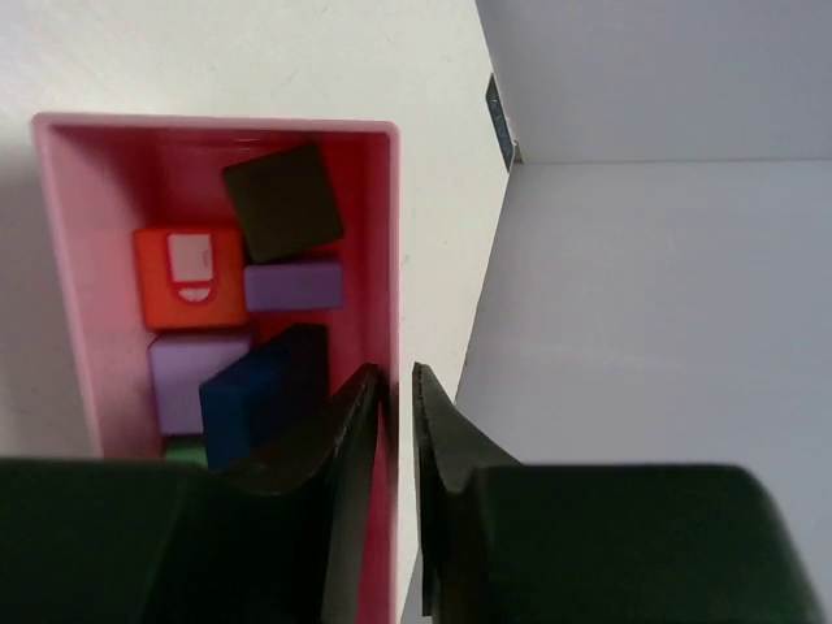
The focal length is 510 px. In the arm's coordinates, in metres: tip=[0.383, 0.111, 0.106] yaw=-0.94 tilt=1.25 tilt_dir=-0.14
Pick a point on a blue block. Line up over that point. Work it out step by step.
Blue block: at (276, 384)
Where the gripper would land: (307, 364)
Gap right in the image ≈ -0.021 m
Gap up in the image ≈ -0.001 m
Image right, in the arm's axes = (cos(yaw), sin(yaw)) = (cos(-0.94), sin(-0.94)) = (0.590, -0.808)
Image up, in the arm's axes = (-sin(yaw), cos(yaw)) = (0.808, 0.590)
Move = gap right × image right + gap up × image up = -0.021 × (0.590, -0.808) + (-0.001) × (0.808, 0.590) = (-0.013, 0.016) m
New position = tip + move = (0.383, 0.111) + (-0.013, 0.016) = (0.370, 0.127) m
Distance to move = √((-0.013)² + 0.016²) = 0.021 m
Lined up already (within 0.02 m)? 0.021 ≥ 0.02, so no
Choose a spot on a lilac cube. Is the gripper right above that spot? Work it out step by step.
Lilac cube: at (310, 285)
Where the gripper would land: (307, 364)
Gap right in the image ≈ -0.003 m
Gap up in the image ≈ 0.026 m
Image right, in the arm's axes = (cos(yaw), sin(yaw)) = (cos(-0.94), sin(-0.94)) = (0.590, -0.808)
Image up, in the arm's axes = (-sin(yaw), cos(yaw)) = (0.808, 0.590)
Move = gap right × image right + gap up × image up = -0.003 × (0.590, -0.808) + 0.026 × (0.808, 0.590) = (0.019, 0.018) m
New position = tip + move = (0.383, 0.111) + (0.019, 0.018) = (0.402, 0.129) m
Distance to move = √(0.019² + 0.018²) = 0.026 m
Lined up (within 0.02 m)? 0.026 ≥ 0.02, so no
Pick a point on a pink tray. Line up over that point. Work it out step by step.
Pink tray: at (122, 174)
Where the gripper would land: (307, 364)
Gap right in the image ≈ -0.037 m
Gap up in the image ≈ 0.056 m
Image right, in the arm's axes = (cos(yaw), sin(yaw)) = (cos(-0.94), sin(-0.94)) = (0.590, -0.808)
Image up, in the arm's axes = (-sin(yaw), cos(yaw)) = (0.808, 0.590)
Move = gap right × image right + gap up × image up = -0.037 × (0.590, -0.808) + 0.056 × (0.808, 0.590) = (0.023, 0.063) m
New position = tip + move = (0.383, 0.111) + (0.023, 0.063) = (0.406, 0.174) m
Distance to move = √(0.023² + 0.063²) = 0.067 m
Lined up already (within 0.02 m)? 0.067 ≥ 0.02, so no
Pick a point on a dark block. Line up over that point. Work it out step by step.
Dark block: at (281, 194)
Where the gripper would land: (307, 364)
Gap right in the image ≈ -0.012 m
Gap up in the image ≈ 0.052 m
Image right, in the arm's axes = (cos(yaw), sin(yaw)) = (cos(-0.94), sin(-0.94)) = (0.590, -0.808)
Image up, in the arm's axes = (-sin(yaw), cos(yaw)) = (0.808, 0.590)
Move = gap right × image right + gap up × image up = -0.012 × (0.590, -0.808) + 0.052 × (0.808, 0.590) = (0.035, 0.040) m
New position = tip + move = (0.383, 0.111) + (0.035, 0.040) = (0.418, 0.151) m
Distance to move = √(0.035² + 0.040²) = 0.053 m
Lined up already (within 0.02 m)? 0.053 ≥ 0.02, so no
